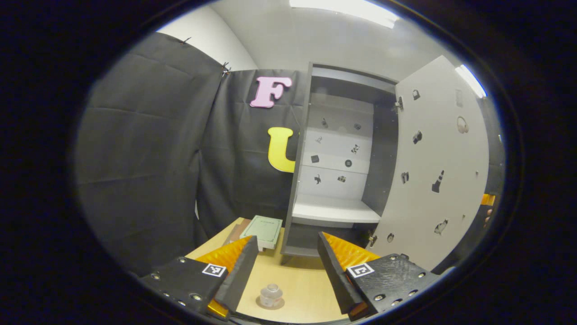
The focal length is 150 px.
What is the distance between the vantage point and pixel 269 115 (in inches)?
38.09

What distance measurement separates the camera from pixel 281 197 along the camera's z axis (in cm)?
93.8

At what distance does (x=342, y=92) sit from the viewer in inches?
23.33

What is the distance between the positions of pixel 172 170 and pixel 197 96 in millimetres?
640

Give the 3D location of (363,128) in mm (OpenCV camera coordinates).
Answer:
(417, -224, 697)

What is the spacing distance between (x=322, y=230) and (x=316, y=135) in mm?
587

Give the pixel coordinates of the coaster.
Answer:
(279, 304)

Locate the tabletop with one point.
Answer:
(297, 285)

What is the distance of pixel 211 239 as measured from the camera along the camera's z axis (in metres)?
0.630

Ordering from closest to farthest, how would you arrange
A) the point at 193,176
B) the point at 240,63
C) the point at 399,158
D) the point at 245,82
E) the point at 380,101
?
the point at 399,158 < the point at 380,101 < the point at 193,176 < the point at 245,82 < the point at 240,63

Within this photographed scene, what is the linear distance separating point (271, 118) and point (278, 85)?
1.072 feet

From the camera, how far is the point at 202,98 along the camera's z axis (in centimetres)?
86.2

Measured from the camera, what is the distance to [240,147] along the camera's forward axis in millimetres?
961

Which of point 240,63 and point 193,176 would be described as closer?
point 193,176

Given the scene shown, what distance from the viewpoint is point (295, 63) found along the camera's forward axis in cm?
185.7

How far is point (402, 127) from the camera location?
38.5cm

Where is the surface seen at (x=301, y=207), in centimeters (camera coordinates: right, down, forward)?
(5.3, 19.8, 55.6)

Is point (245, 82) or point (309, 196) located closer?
point (309, 196)

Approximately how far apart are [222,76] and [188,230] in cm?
151.6
